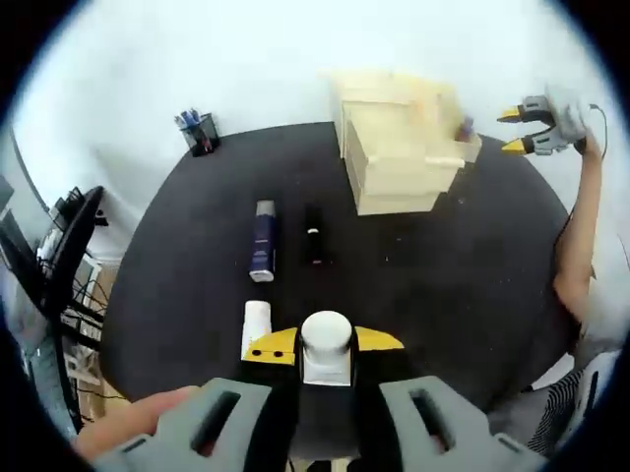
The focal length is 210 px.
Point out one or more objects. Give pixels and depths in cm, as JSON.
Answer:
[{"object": "black tabletop", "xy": [462, 284], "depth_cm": 22.3}, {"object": "pen holder", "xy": [201, 132], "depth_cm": 44.0}, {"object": "white cosmetic bottle", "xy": [327, 346], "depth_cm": 9.4}]

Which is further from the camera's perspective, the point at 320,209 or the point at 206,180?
the point at 206,180

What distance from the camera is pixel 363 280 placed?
242mm

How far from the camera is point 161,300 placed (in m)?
0.23

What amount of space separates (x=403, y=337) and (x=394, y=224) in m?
0.16

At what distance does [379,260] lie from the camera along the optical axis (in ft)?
0.84

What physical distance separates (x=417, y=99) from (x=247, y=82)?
0.43m

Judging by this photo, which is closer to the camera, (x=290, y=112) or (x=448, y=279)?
(x=448, y=279)

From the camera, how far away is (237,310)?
8.95 inches

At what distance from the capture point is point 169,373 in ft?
0.56

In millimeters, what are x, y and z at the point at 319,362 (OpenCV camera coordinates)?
(0, 71, 101)

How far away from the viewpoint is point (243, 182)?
1.235 feet

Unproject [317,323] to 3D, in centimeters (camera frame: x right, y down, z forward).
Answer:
(-0.1, 4.8, 10.7)

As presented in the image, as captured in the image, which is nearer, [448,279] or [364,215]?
[448,279]

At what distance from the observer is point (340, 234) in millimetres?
286

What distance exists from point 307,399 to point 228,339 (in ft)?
0.37

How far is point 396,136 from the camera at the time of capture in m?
0.36

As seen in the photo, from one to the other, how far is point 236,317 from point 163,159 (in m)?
0.69
